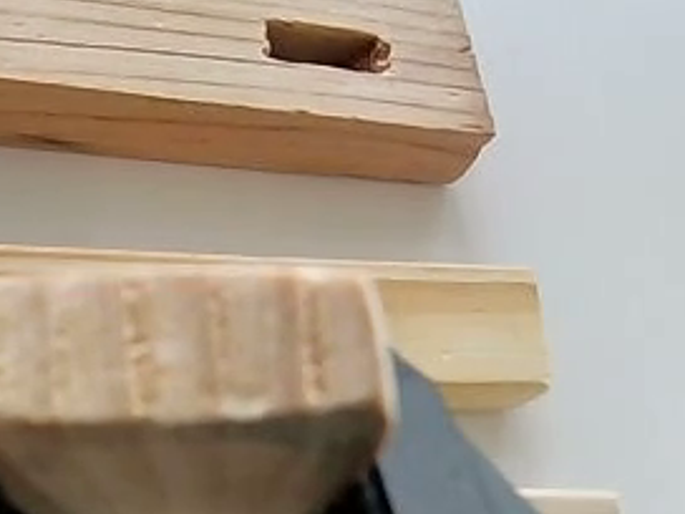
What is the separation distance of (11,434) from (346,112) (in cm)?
16.1

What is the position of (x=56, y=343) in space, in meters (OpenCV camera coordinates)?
(-0.022, 0.007, 0.056)

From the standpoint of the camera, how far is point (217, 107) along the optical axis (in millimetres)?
190

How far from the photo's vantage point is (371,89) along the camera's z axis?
8.41 inches

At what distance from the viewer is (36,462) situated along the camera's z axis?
5.9 cm

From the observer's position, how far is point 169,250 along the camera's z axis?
18.8 centimetres

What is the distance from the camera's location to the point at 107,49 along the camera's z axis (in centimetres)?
18.2

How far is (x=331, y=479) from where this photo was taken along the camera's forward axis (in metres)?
0.071

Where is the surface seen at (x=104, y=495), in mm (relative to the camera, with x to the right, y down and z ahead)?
(-22, 22, 68)

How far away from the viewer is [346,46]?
22.2cm

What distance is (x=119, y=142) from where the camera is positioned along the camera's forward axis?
7.57 inches

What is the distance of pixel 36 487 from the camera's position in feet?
0.211

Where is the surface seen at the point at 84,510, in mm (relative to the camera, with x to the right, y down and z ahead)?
(-25, 25, 70)
